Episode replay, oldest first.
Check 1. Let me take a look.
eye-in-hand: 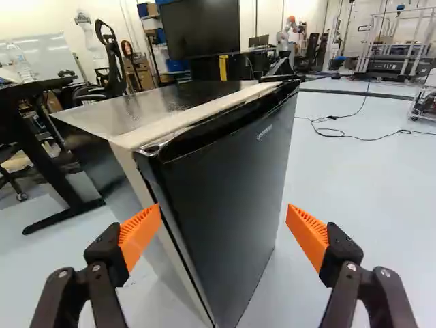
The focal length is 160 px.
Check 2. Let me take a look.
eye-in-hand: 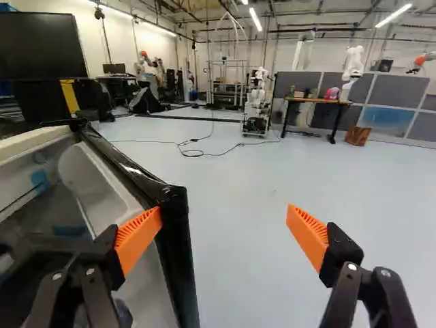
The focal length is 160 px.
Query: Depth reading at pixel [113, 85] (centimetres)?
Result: 537.6 cm.
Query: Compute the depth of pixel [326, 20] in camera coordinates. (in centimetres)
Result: 599.5 cm.
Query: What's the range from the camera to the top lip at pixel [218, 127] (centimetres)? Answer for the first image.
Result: 22.6 cm.
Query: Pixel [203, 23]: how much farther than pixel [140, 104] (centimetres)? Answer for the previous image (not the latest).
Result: 293.1 cm.
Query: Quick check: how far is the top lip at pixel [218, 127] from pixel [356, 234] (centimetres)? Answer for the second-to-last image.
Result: 108.8 cm.
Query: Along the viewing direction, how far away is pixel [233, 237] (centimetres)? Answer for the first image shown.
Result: 34.7 cm.
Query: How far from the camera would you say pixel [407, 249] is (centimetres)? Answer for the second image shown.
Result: 105.5 cm.
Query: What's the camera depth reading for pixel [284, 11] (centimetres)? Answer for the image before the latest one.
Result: 597.7 cm.
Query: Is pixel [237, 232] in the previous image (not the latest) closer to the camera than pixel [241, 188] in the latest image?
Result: Yes.
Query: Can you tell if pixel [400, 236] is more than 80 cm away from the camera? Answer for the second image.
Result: Yes.
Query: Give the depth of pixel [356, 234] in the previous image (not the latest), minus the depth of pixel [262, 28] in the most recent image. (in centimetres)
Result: -569.3 cm.
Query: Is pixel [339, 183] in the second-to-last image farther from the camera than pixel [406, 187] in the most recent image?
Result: No.
